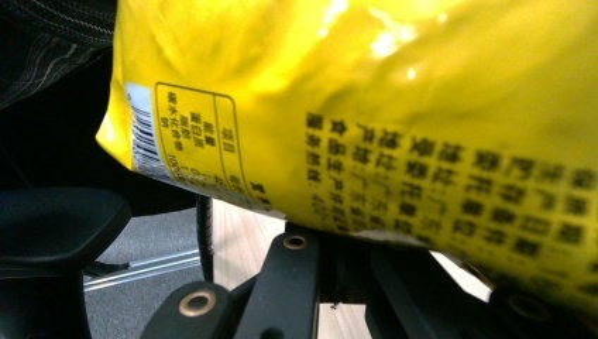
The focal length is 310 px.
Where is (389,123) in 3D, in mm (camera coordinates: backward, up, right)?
(-64, 10, 19)

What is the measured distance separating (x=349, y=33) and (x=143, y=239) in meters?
1.426

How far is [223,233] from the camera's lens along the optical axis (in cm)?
28.6

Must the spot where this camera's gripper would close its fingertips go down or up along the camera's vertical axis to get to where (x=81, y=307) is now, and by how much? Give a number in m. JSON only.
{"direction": "down", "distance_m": 0.142}

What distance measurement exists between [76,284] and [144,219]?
1.198m

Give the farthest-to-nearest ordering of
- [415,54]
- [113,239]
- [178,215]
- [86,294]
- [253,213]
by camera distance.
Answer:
[178,215] → [86,294] → [253,213] → [113,239] → [415,54]

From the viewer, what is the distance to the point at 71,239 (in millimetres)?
230

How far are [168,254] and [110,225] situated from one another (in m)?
1.045

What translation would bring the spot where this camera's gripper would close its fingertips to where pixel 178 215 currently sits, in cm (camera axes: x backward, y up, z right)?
(-129.1, -20.4, -56.0)

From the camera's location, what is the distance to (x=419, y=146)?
6.4cm

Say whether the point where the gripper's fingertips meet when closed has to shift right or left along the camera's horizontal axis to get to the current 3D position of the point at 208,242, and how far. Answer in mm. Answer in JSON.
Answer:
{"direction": "left", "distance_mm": 90}

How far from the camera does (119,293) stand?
105.5cm

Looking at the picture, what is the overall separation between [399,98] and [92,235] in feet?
0.850

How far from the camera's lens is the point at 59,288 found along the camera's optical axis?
290mm

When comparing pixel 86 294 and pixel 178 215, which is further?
pixel 178 215

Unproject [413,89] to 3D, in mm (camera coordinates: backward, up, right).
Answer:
(-61, 16, 23)

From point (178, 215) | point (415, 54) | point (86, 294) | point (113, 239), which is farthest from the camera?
point (178, 215)

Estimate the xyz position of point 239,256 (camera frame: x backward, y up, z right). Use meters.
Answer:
(-0.259, -0.074, -0.050)

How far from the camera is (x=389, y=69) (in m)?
0.062

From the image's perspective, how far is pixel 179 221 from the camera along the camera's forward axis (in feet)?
4.468

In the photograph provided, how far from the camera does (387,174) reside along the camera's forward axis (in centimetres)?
6.8

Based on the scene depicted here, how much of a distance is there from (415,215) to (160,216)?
4.939 ft

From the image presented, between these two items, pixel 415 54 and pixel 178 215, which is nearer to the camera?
pixel 415 54

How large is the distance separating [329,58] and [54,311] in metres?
0.374

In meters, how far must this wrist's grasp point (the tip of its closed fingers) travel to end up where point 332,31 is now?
0.059

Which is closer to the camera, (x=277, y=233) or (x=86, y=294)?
(x=277, y=233)

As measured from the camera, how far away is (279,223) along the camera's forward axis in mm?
289
